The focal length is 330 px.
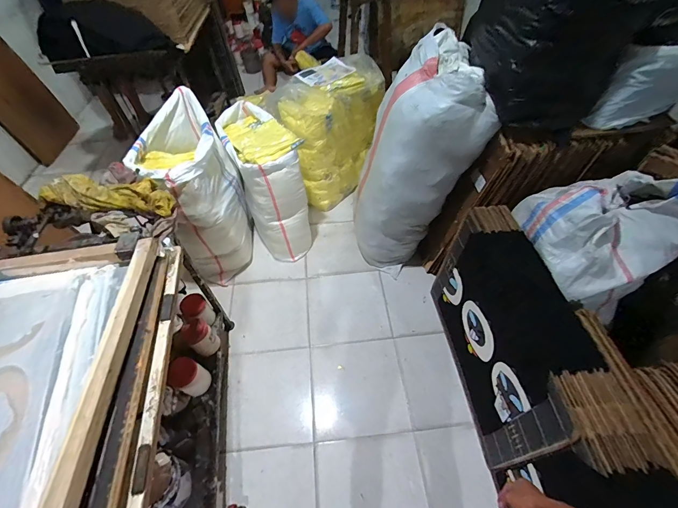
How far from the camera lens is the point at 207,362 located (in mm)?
1353

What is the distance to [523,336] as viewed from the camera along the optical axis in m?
1.086

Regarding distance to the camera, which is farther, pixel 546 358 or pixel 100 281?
pixel 546 358

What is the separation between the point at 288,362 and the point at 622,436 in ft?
3.904

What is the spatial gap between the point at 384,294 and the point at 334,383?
0.530 m

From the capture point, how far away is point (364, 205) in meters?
1.673

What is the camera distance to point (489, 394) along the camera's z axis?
1212 mm

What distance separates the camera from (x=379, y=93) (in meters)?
2.012

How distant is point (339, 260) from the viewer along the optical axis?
6.309 feet

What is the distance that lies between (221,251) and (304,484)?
109.3 cm

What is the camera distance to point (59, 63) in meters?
1.810

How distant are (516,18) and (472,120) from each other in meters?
0.308

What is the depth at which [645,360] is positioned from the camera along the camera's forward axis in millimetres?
1185

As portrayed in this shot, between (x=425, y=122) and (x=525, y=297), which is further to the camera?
(x=425, y=122)

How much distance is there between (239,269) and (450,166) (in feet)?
3.981

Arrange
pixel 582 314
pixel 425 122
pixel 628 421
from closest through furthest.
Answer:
pixel 628 421
pixel 582 314
pixel 425 122

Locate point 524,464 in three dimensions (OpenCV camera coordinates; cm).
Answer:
(57.2, 65.1, 102.5)

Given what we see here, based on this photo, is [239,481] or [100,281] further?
[239,481]

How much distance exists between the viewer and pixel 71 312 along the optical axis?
2.762 ft

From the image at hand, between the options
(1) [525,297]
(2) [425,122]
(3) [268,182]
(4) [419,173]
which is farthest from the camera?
(3) [268,182]

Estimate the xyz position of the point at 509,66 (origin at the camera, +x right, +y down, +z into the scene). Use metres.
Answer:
(0.578, -0.637, 1.126)

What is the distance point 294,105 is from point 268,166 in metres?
0.522

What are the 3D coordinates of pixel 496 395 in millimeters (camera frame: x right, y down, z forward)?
(551, 496, 1163)
